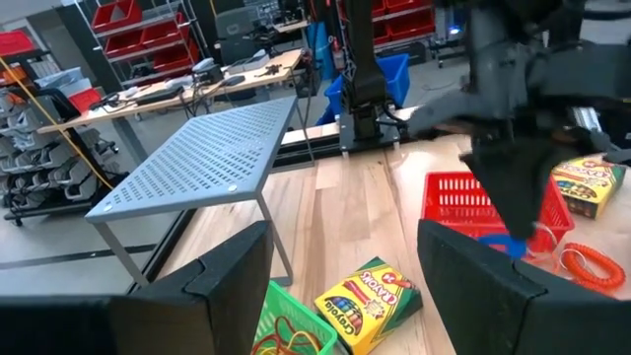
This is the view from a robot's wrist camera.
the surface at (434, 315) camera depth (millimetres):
342
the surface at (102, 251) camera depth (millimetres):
2114
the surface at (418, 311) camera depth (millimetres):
350
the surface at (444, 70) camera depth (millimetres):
3422
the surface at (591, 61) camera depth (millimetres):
205
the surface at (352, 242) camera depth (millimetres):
466
